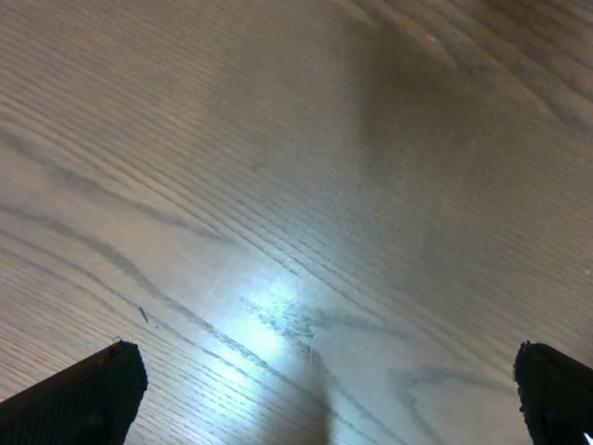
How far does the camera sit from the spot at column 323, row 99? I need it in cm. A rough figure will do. 28 centimeters
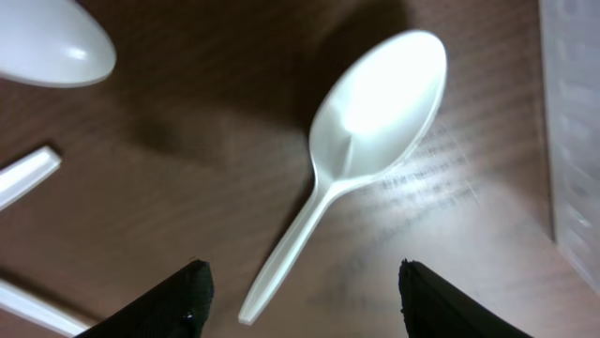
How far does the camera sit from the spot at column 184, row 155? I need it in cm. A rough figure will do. 12 centimeters
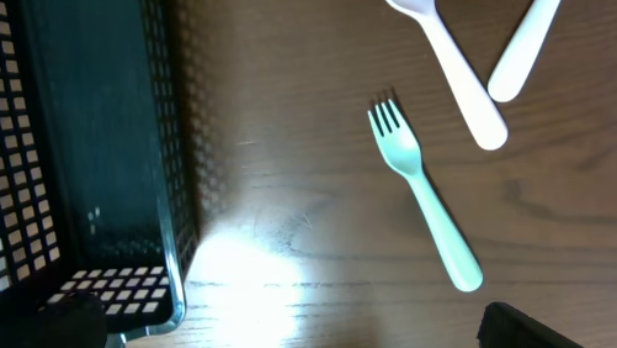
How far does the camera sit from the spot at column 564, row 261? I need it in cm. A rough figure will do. 31 centimeters
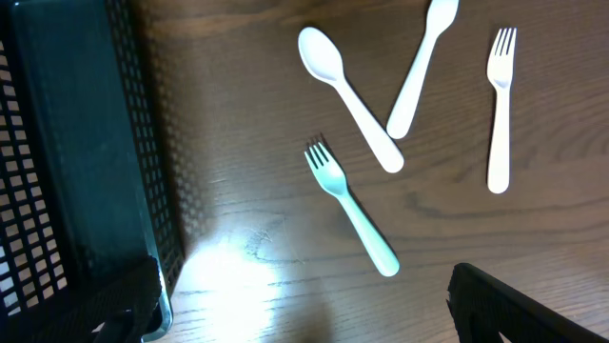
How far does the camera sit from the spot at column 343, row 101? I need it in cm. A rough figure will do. 30 centimeters
